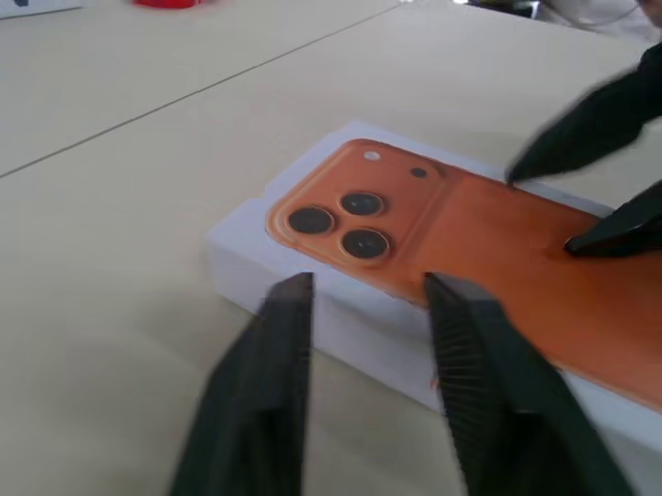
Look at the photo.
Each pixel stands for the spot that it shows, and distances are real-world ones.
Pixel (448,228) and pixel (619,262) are 5.4 centimetres apart.
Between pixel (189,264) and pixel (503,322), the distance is 11.1 centimetres.
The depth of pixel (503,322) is 8.0 centimetres.
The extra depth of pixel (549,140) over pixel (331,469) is 4.0 centimetres.
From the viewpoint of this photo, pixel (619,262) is 12.7 centimetres away.
